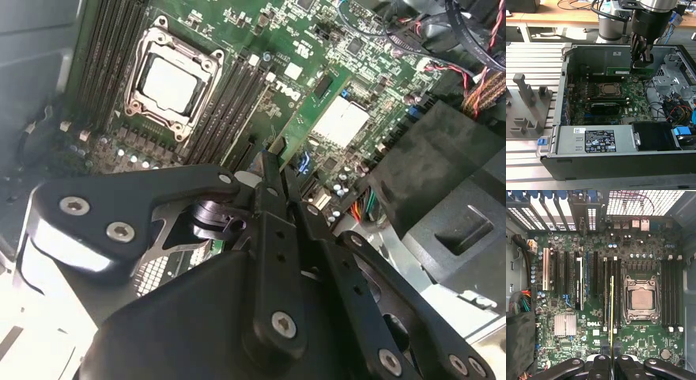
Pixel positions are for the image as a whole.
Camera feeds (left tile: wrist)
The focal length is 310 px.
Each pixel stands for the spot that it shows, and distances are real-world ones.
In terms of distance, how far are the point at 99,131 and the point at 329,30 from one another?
24.7 cm

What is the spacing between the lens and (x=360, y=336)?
7.1 centimetres

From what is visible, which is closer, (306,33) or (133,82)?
(306,33)

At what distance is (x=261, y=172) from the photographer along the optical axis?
0.479 feet

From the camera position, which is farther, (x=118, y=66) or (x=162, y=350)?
(x=118, y=66)

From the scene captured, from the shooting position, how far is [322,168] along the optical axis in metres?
0.343

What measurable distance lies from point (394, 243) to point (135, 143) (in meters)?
0.278

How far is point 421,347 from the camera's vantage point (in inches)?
3.47

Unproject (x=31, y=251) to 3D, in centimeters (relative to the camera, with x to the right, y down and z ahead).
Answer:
(-5.3, 1.5, 7.4)

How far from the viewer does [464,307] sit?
9.24 inches

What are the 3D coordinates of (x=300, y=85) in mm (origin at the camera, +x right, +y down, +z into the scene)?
(47, -97, 298)

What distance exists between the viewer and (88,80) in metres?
0.304

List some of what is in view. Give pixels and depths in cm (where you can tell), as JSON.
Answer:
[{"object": "stick", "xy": [313, 107]}, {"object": "socket", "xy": [173, 83], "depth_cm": 29.4}]

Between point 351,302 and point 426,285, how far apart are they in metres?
0.187

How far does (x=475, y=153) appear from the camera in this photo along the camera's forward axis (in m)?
0.216

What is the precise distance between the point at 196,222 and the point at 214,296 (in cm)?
4.3

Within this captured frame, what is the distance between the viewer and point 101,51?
286 millimetres

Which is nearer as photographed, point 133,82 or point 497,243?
point 497,243
